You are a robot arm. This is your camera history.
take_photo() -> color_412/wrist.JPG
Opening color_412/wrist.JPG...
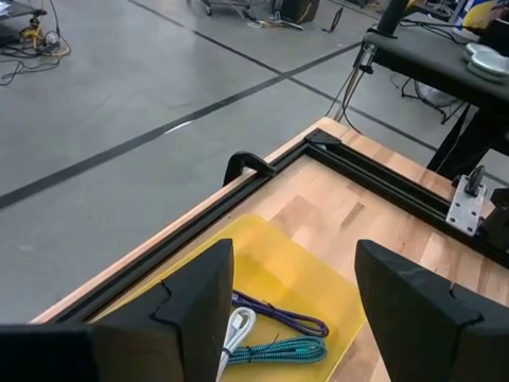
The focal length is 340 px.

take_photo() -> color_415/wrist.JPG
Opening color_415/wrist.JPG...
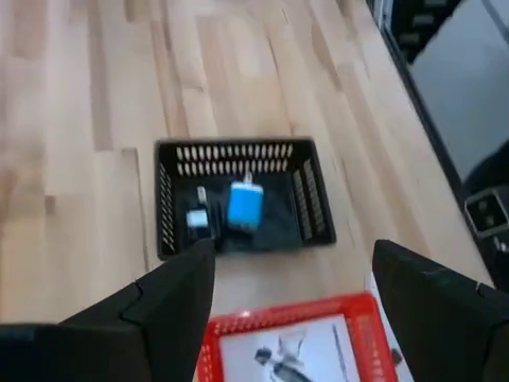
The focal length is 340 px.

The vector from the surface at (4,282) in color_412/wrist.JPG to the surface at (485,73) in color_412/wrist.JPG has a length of 1640 mm.
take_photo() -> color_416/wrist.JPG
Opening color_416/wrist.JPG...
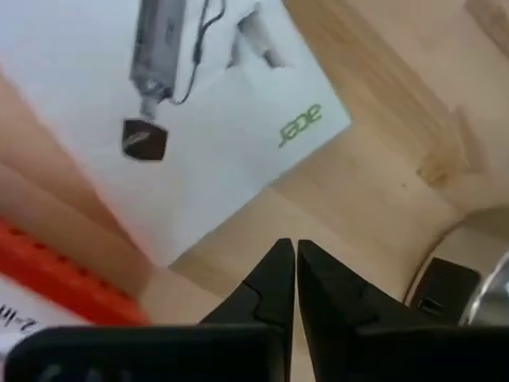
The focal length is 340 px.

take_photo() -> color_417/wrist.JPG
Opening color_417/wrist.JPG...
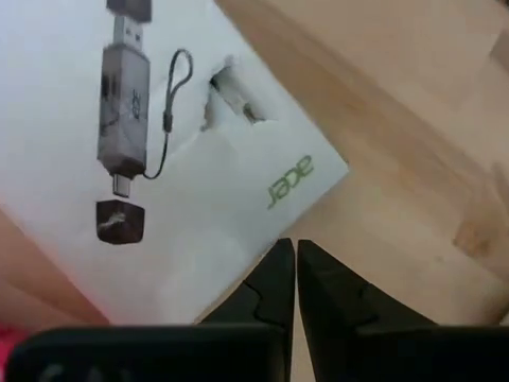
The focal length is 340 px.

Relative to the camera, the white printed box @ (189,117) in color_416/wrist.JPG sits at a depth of 126 mm.
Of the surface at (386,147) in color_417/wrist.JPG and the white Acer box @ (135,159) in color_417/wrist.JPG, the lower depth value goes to the white Acer box @ (135,159) in color_417/wrist.JPG.
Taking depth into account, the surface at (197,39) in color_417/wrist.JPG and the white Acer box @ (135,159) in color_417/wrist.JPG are 46 mm apart.
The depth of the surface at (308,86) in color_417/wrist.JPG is 141 mm.
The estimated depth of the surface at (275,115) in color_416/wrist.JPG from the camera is 136 mm.
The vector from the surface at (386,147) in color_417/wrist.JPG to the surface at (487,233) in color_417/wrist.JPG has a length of 63 mm.
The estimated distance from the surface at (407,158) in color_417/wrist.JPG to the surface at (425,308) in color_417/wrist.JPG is 65 mm.
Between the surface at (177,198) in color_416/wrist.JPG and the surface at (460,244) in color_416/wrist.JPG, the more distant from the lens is the surface at (460,244) in color_416/wrist.JPG.
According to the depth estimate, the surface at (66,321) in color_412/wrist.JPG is 357 mm from the camera.
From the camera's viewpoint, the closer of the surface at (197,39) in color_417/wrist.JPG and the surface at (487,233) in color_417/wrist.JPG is the surface at (197,39) in color_417/wrist.JPG.
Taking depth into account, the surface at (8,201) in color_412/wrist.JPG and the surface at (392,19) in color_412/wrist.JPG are 1644 mm apart.
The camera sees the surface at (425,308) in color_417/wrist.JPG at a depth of 143 mm.
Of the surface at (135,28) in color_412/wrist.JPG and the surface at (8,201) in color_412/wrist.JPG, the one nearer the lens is the surface at (8,201) in color_412/wrist.JPG.
